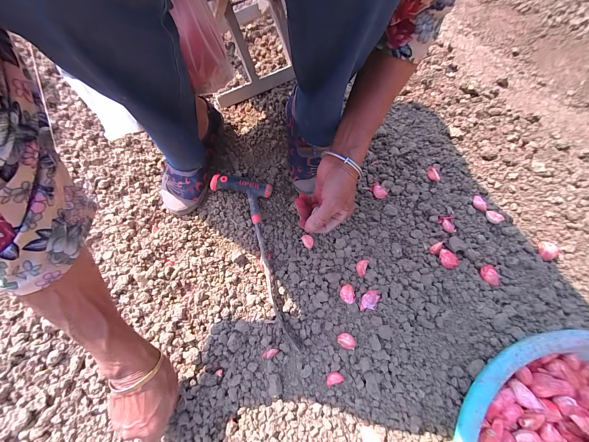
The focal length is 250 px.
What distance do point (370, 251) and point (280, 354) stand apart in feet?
0.765

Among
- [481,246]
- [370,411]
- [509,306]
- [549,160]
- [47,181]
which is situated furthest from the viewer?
[549,160]

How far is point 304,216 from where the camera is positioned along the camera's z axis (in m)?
0.391

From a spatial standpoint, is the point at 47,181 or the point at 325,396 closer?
the point at 47,181

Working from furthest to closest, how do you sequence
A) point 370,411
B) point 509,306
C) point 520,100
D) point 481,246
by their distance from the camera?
1. point 520,100
2. point 481,246
3. point 509,306
4. point 370,411

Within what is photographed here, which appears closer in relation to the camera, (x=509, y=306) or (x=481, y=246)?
(x=509, y=306)

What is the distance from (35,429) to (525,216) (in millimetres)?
871

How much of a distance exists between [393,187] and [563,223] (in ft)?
0.987

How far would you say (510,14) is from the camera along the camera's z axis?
2.357 ft

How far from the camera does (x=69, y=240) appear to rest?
0.784 feet

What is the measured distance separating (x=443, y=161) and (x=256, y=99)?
44.5cm

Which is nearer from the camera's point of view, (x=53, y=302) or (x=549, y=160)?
(x=53, y=302)

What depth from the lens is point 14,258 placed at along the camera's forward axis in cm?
20.2

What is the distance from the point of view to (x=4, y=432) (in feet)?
1.204

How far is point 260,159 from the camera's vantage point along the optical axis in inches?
21.45

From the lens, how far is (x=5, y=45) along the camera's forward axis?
184mm

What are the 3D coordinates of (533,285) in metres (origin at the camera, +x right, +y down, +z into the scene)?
(0.395, 0.106, 0.412)

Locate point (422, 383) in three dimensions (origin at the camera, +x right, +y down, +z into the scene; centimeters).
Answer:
(19.0, 24.1, 36.8)

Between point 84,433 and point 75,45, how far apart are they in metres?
0.506

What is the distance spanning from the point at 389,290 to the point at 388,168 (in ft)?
0.821

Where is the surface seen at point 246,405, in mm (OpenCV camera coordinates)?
(-72, 277, 374)

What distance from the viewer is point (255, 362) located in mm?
395

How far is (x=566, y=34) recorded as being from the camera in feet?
2.150
